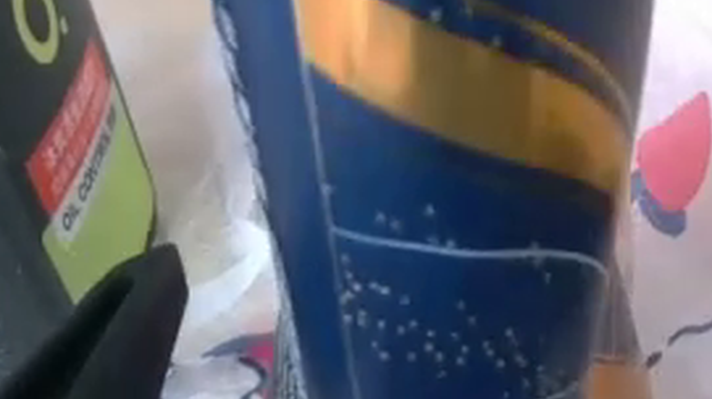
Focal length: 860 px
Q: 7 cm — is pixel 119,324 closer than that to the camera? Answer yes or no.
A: No.
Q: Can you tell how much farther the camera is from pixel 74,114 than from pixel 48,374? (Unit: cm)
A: 6.9 cm.
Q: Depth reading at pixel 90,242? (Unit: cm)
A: 16.5 cm.
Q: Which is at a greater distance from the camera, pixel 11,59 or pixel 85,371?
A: Pixel 11,59.
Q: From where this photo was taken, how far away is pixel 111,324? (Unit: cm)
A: 10.3 cm.
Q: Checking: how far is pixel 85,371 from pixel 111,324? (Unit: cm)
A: 0.9 cm.
